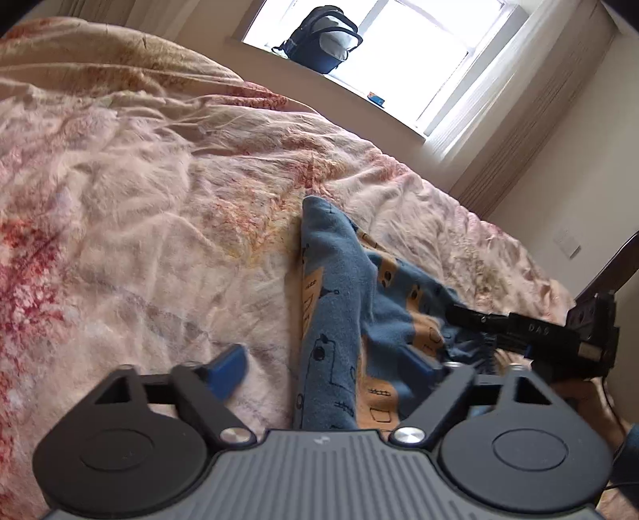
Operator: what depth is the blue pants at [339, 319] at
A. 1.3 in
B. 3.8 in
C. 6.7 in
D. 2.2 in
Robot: C. 6.7 in
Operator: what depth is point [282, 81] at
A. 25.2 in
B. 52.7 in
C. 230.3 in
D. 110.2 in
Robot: B. 52.7 in
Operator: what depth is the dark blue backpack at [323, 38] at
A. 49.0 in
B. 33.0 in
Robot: A. 49.0 in
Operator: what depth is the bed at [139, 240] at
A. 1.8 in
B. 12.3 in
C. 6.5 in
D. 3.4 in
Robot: C. 6.5 in
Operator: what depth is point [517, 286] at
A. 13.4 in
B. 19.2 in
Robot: B. 19.2 in
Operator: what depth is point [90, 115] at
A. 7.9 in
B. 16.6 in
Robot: A. 7.9 in
